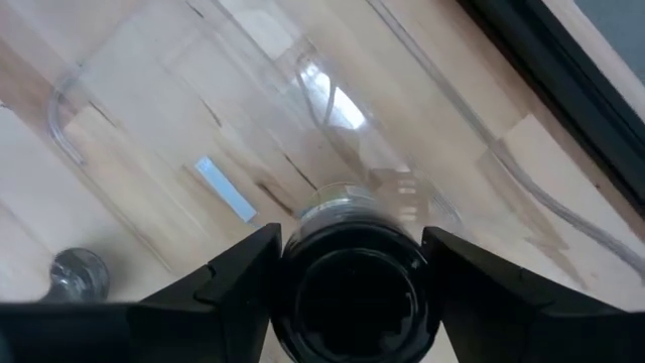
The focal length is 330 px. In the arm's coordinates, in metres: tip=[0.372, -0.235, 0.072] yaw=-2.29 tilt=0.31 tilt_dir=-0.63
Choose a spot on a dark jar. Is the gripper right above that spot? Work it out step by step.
Dark jar: at (352, 292)
Where the gripper would land: (353, 238)
Offset right in the picture ≈ -0.003 m
Offset up in the picture ≈ -0.006 m
Picture right, in the arm's axes = (cos(yaw), sin(yaw)) = (cos(-2.29), sin(-2.29)) = (-0.659, -0.752)
Picture up, in the arm's axes = (-sin(yaw), cos(yaw)) = (0.752, -0.659)
Move = offset right * picture right + offset up * picture up = -0.003 * (-0.659, -0.752) + (-0.006) * (0.752, -0.659) = (-0.003, 0.006) m
New position = tip + move = (0.372, -0.235) + (-0.003, 0.006) = (0.369, -0.229) m
Distance to move = sqrt((-0.003)^2 + 0.006^2) = 0.007 m
Lined up (within 0.02 m)? 0.007 < 0.02, so yes
